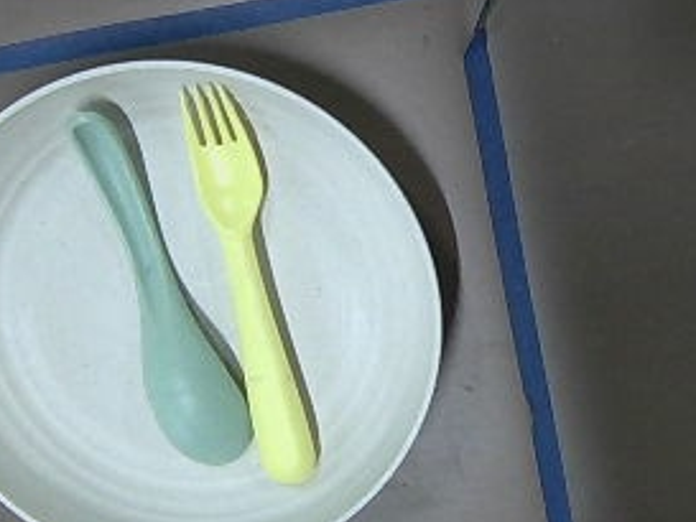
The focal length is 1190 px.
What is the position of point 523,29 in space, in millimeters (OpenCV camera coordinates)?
(66, -88, 445)

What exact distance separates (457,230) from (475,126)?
0.042 meters

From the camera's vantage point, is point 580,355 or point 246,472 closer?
point 580,355

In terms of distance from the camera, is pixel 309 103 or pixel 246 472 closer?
pixel 309 103

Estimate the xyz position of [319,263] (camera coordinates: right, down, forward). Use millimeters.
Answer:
(-11, 1, 478)

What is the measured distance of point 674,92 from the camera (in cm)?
44.2

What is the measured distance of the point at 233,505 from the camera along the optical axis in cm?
50.9

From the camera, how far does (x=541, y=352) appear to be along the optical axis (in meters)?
0.477

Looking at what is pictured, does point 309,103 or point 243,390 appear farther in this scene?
point 243,390

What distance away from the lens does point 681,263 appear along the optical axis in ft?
1.503

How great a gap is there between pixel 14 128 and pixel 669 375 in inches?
10.58

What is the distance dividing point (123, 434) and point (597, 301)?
20.1cm

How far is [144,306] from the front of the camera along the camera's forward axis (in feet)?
1.597

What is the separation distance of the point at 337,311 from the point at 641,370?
4.88 inches

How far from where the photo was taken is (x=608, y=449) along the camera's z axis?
1.583ft

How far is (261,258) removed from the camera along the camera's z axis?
18.86 inches

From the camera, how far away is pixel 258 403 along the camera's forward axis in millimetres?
482

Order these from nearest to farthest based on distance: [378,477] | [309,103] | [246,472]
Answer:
[309,103] → [378,477] → [246,472]

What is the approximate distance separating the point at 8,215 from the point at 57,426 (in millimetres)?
90

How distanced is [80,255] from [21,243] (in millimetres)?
22

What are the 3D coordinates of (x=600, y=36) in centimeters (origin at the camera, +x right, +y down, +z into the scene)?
(9.5, -8.5, 44.1)

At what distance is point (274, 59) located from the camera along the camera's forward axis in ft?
1.523

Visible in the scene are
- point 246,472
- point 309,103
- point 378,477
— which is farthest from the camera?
point 246,472
